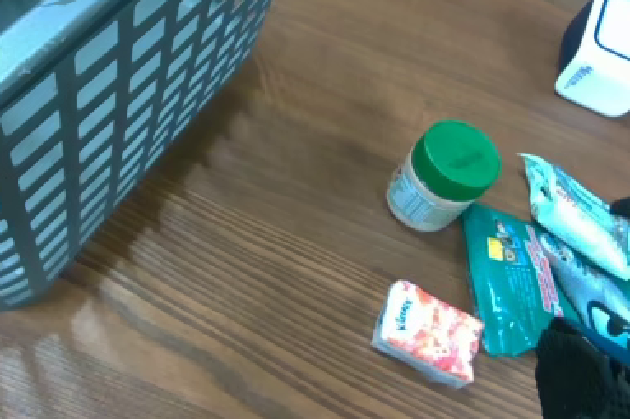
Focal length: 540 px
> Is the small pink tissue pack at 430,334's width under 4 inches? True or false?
True.
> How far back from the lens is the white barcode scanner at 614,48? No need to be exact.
Close to 23 inches.
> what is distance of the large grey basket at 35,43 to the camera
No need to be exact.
Looks like 6 inches.
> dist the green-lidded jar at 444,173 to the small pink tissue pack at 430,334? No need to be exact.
Around 5 inches.
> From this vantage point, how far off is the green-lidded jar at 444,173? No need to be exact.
It's about 16 inches away.
